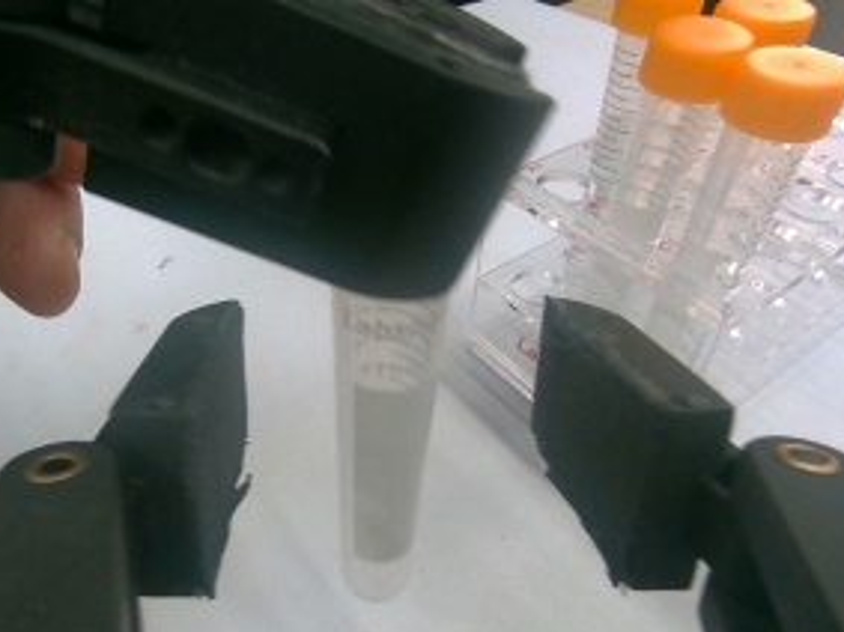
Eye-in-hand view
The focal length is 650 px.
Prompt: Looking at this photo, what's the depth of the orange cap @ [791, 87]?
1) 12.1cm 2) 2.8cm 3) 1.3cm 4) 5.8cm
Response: 1

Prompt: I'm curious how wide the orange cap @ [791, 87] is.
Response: 1.8cm

